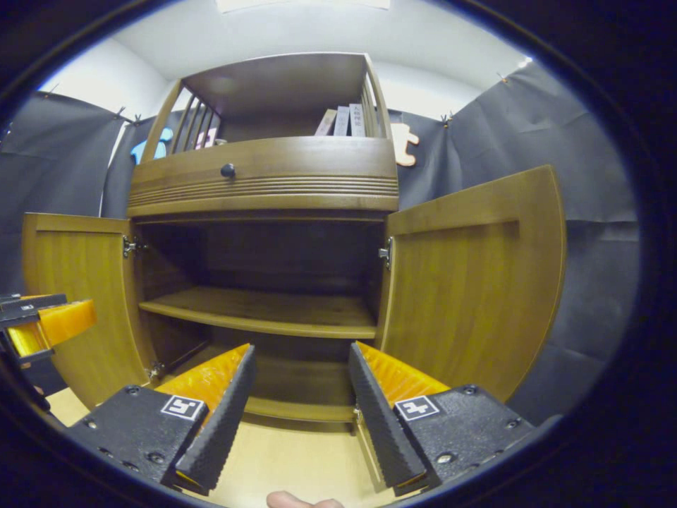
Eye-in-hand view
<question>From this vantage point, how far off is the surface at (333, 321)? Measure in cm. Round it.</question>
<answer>around 40 cm</answer>
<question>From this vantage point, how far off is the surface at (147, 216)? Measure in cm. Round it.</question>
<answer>around 31 cm</answer>
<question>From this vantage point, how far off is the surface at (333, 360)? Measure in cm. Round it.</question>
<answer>around 72 cm</answer>
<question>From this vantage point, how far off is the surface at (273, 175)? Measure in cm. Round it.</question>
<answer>around 32 cm</answer>
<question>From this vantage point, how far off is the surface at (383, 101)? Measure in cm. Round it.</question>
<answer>around 39 cm</answer>
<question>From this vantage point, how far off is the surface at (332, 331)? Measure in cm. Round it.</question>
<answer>around 35 cm</answer>
